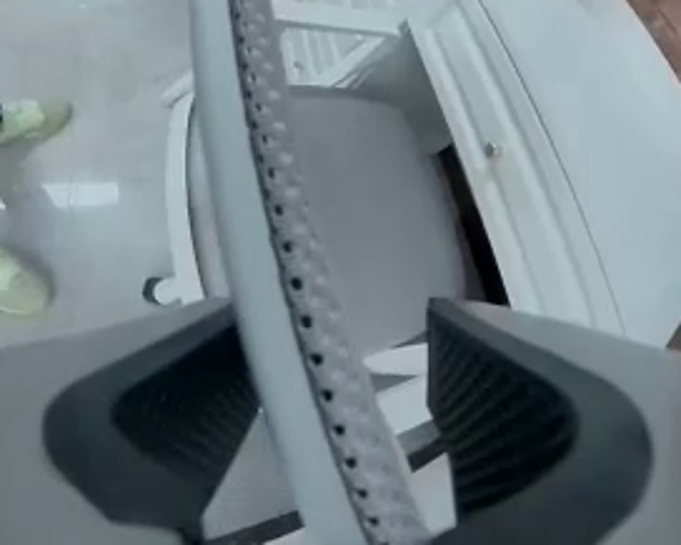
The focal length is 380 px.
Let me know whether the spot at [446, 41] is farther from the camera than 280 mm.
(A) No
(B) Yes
B
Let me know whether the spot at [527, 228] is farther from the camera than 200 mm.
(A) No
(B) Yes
B
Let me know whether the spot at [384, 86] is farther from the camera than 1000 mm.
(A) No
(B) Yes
A
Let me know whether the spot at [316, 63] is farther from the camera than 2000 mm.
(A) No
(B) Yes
A
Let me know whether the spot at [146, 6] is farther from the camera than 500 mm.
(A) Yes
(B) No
A
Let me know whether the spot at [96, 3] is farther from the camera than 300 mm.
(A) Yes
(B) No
A
